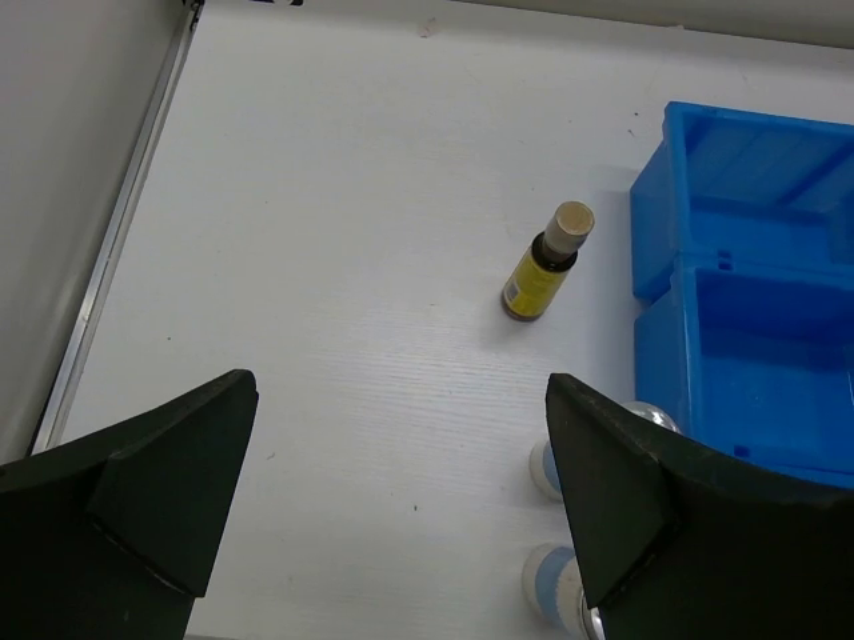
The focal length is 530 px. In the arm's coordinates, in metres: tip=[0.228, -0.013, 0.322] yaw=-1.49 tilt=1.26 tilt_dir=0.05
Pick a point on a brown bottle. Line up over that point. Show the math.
Brown bottle: pixel (546, 260)
Spot straight below the gripper: (382, 480)
Gap right in the picture ≈ 0.119 m
Gap up in the picture ≈ 0.153 m
Picture right, in the arm's axes = (cos(yaw), sin(yaw)) = (cos(-1.49), sin(-1.49)) = (0.081, -0.997)
Picture up, in the arm's axes = (-sin(yaw), cos(yaw)) = (0.997, 0.081)
Move = gap right * picture right + gap up * picture up = 0.119 * (0.081, -0.997) + 0.153 * (0.997, 0.081) = (0.162, -0.106) m
Target = tip + move = (0.228, -0.013) + (0.162, -0.106) = (0.390, -0.119) m
Distance to move = sqrt(0.162^2 + (-0.106)^2) = 0.194 m
Lined up to begin with (within 0.02 m)? 0.194 >= 0.02, so no
